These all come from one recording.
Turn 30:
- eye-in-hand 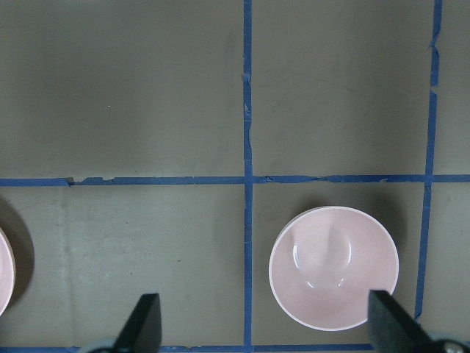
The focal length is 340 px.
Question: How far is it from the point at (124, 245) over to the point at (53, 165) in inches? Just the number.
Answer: 5.4

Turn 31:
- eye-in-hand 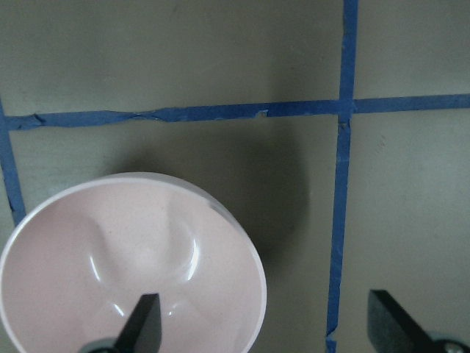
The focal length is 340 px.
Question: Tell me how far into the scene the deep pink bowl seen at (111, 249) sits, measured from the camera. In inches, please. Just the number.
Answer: 10.0

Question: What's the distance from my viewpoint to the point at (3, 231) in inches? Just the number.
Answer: 9.7

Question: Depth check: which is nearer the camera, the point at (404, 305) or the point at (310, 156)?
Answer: point at (310, 156)

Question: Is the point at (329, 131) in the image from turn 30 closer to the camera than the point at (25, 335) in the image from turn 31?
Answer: No

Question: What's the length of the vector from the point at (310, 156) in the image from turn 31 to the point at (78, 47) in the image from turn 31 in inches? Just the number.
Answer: 6.7

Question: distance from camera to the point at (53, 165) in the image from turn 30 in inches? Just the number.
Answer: 17.2

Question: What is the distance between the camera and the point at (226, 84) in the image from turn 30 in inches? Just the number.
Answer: 16.8

